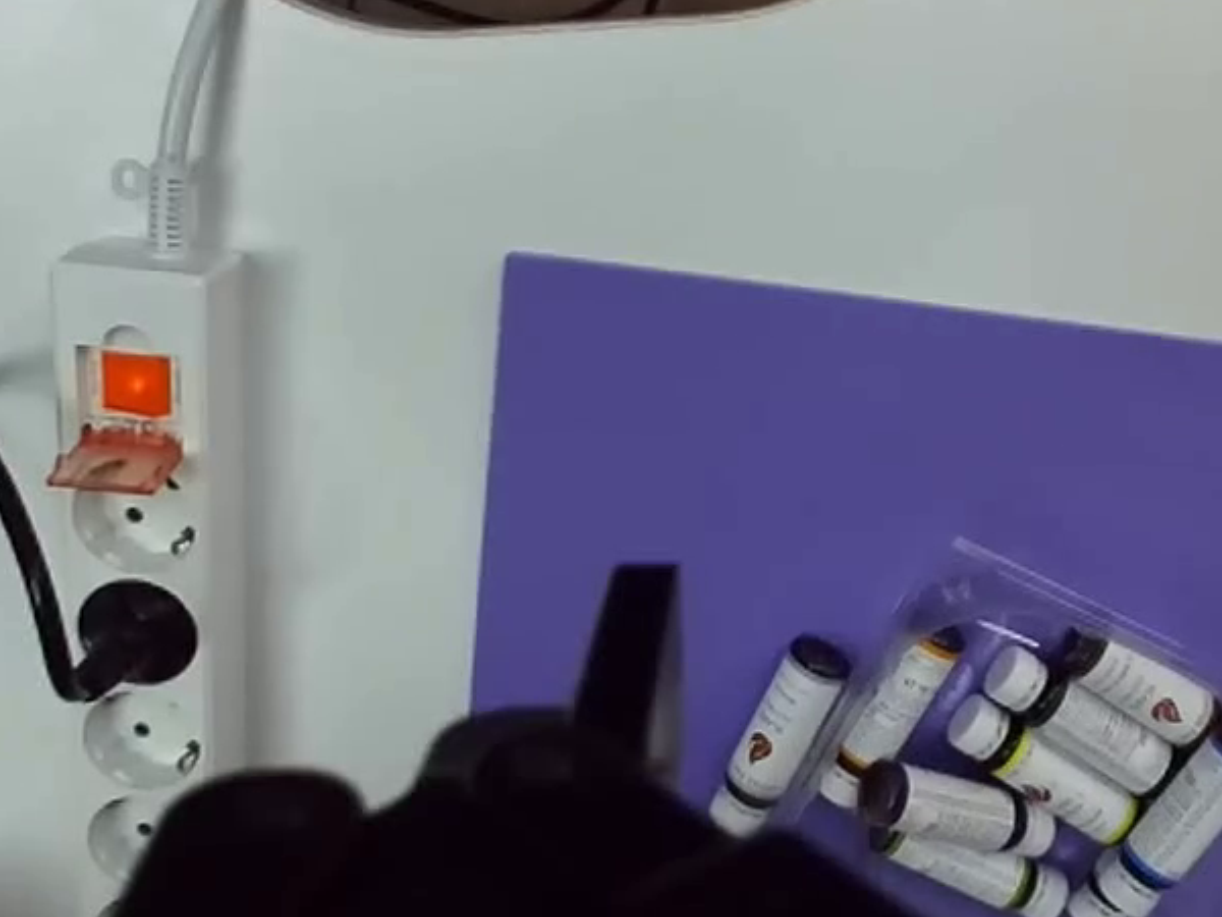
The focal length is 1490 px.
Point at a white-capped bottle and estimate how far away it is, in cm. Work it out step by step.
Pixel: (897, 702)
Edge pixels: (831, 800), (950, 626)
Size in the image = √((950 − 831)² + (800 − 626)²) = 211 px
Real size ≈ 8.0 cm
Depth = focal length × real size ÷ size in the image = 1490 × 8.0 ÷ 211 = 56.5 cm
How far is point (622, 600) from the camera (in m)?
0.147
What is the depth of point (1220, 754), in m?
0.544
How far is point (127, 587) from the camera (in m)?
0.499
